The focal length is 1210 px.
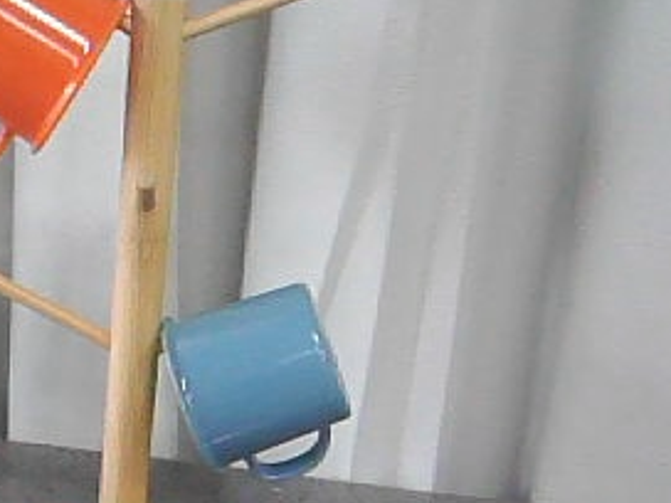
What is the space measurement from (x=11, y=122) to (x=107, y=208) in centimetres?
18.9

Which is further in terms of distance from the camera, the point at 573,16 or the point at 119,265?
the point at 573,16

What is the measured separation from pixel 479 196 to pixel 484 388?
12.0 cm

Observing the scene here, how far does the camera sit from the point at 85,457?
2.319ft

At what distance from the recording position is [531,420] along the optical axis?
72.0cm

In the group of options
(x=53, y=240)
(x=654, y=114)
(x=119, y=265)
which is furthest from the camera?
(x=53, y=240)

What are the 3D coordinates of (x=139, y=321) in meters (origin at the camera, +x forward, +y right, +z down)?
(0.522, -0.085, 0.030)

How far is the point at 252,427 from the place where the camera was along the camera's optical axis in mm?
518

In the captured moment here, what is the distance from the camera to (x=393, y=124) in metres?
0.634

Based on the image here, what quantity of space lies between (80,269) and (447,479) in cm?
25.2

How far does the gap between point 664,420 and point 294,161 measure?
258 mm

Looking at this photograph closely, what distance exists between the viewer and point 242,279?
0.697 meters

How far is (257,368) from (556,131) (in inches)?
9.73

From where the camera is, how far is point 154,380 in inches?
21.28

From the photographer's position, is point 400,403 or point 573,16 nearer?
point 573,16

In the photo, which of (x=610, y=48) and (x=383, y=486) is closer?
(x=610, y=48)

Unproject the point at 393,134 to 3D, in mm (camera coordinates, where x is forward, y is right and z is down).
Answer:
(637, 30, -60)

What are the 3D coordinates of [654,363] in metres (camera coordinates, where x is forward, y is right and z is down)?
(0.685, 0.178, 0.063)

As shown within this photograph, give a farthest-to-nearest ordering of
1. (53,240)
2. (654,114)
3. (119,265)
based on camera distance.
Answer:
1. (53,240)
2. (654,114)
3. (119,265)

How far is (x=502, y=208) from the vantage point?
0.678 m

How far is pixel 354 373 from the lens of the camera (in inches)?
27.33

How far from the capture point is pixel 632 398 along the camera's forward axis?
695mm

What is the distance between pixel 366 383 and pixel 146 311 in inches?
8.12
